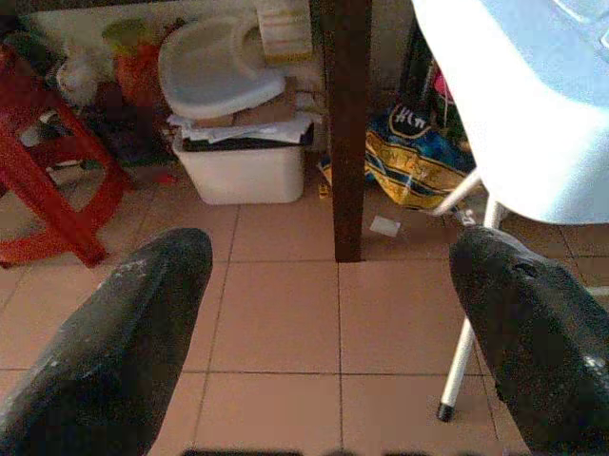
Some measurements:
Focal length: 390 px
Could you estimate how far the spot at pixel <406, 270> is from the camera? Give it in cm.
Depth: 86.4 centimetres.

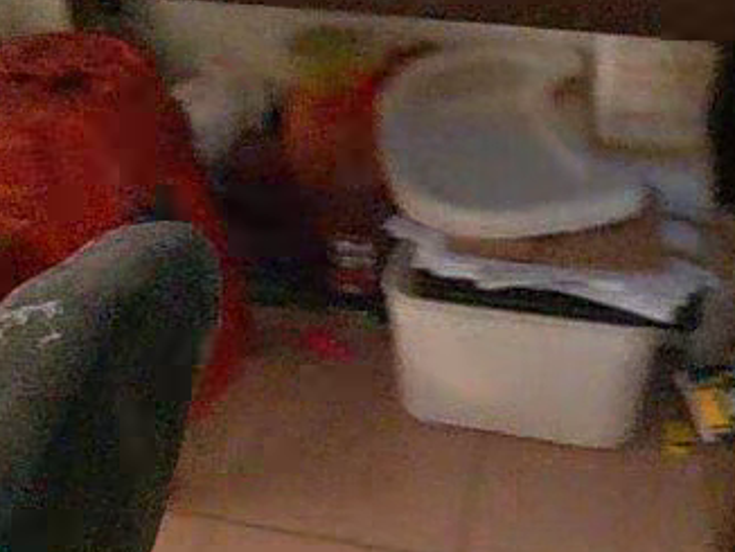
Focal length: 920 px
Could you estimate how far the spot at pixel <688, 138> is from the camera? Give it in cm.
Depth: 105.6 centimetres.

